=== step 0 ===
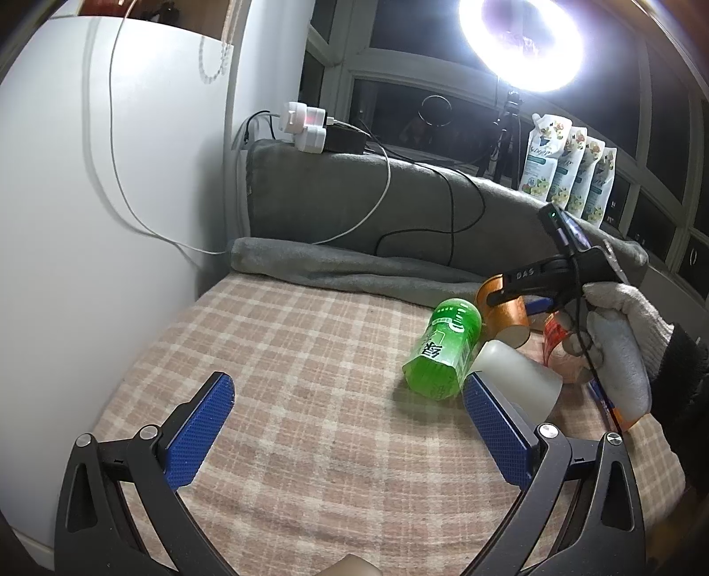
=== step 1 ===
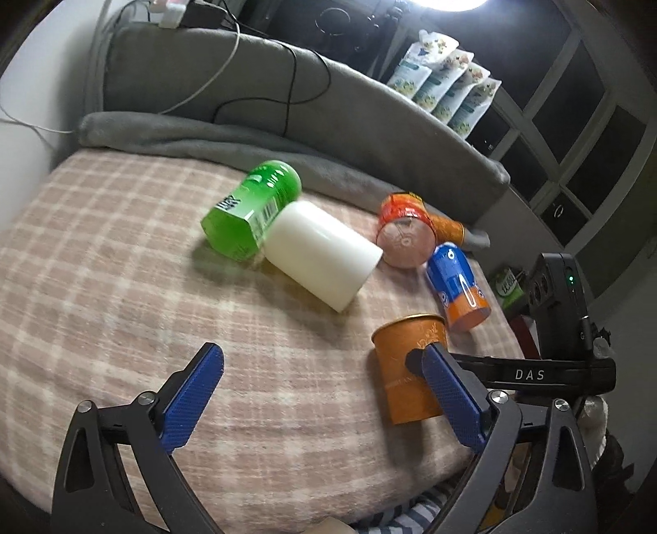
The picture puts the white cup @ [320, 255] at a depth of 0.214m.
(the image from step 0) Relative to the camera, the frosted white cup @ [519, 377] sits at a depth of 0.214m.
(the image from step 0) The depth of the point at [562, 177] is 0.448m.
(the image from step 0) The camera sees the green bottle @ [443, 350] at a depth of 0.251m.
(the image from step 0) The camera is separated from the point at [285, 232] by 0.446m.
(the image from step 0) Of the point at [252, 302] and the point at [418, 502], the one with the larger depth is the point at [252, 302].
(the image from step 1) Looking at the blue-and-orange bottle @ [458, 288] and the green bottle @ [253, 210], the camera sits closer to the green bottle.
